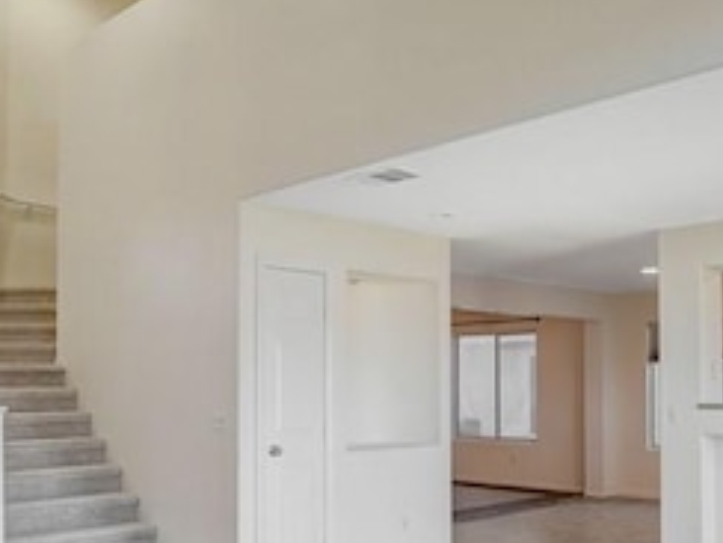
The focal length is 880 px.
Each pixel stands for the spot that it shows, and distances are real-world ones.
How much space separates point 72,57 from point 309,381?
3.50 meters

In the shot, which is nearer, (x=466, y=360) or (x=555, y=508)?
(x=555, y=508)

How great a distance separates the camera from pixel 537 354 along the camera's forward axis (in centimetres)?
1121

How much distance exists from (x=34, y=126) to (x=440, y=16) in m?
5.74

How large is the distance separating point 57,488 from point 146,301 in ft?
4.75

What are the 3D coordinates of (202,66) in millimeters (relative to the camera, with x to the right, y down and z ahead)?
(-1018, -1325, 6188)

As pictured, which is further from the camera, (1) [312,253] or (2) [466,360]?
(2) [466,360]

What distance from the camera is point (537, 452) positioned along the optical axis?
1115 cm

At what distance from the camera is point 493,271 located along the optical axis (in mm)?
8846

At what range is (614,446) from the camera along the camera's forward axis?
10508 millimetres

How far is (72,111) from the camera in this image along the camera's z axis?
24.9 feet

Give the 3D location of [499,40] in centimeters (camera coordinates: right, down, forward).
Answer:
(64, -103, 409)

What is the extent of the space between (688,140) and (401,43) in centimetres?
152

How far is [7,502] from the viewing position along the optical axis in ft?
19.7

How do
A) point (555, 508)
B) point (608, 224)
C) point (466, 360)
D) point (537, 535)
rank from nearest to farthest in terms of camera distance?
point (608, 224) → point (537, 535) → point (555, 508) → point (466, 360)

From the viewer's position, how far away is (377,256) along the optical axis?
651 centimetres

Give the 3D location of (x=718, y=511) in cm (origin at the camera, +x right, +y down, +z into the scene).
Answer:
(259, 173, 598)

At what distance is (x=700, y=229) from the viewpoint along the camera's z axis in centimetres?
624

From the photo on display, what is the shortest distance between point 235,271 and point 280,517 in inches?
64.0

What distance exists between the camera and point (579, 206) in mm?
5694

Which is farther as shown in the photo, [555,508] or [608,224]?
[555,508]

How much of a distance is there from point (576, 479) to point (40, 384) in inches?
255

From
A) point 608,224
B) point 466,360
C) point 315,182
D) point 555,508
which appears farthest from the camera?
point 466,360
